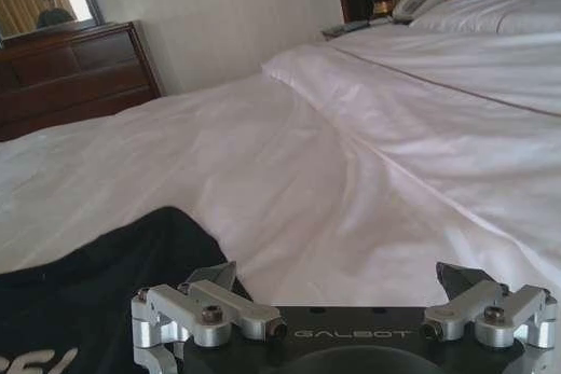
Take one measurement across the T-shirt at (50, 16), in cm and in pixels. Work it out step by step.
True size ~ 21.2 cm
Edge pixels: (38, 20), (70, 12)
Size in pixels = sqrt((70 - 38)**2 + (20 - 12)**2) = 33 px
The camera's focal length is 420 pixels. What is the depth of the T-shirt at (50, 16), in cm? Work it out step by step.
Distance = focal length * true size / size in pixels = 420 * 21.2 / 33 = 269.8 cm
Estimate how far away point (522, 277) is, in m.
0.37
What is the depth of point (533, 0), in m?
1.22
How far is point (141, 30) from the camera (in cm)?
309.7
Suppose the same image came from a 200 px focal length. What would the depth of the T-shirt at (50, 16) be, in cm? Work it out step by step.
Distance = focal length * true size / size in pixels = 200 * 21.2 / 33 = 128.5 cm
